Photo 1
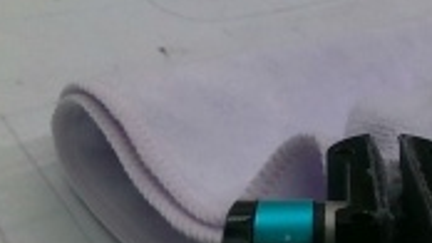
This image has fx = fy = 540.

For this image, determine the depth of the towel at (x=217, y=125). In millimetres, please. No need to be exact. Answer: 224 mm
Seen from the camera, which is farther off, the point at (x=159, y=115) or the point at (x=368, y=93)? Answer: The point at (x=368, y=93)
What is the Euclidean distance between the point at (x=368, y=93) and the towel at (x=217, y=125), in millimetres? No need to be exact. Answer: 93 mm
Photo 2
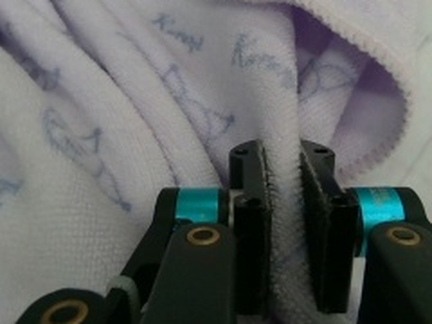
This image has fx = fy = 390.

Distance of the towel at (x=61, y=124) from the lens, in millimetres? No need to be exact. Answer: 112 mm
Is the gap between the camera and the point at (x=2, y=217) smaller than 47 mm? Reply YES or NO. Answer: NO
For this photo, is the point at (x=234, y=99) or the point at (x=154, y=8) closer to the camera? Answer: The point at (x=234, y=99)
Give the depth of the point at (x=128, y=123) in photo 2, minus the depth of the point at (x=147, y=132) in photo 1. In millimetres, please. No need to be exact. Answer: -57 mm
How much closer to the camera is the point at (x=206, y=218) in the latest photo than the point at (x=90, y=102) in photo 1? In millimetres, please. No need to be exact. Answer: 90 mm
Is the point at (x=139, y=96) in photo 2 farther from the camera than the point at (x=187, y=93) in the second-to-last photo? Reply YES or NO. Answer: NO
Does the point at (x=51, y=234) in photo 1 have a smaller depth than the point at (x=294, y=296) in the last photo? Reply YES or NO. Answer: NO
